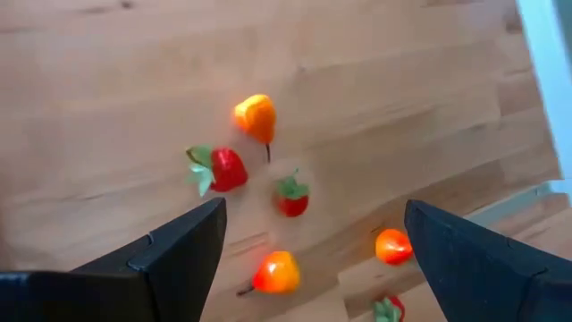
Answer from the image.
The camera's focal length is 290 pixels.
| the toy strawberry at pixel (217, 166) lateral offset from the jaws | left by 2.3 inches |
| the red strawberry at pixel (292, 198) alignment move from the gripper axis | left by 0.3 inches / down by 1.8 inches |
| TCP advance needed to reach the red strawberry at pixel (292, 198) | 4.1 inches |
